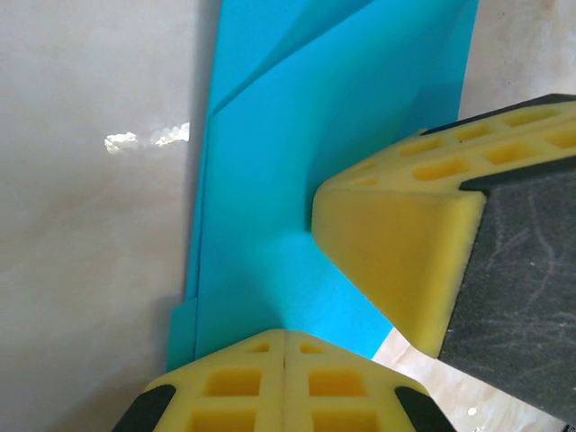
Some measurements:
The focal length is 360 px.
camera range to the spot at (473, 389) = 0.185 m
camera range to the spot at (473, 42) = 0.119 m
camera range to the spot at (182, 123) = 0.067 m
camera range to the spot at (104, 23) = 0.057 m
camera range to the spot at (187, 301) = 0.075 m
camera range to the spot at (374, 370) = 0.070 m
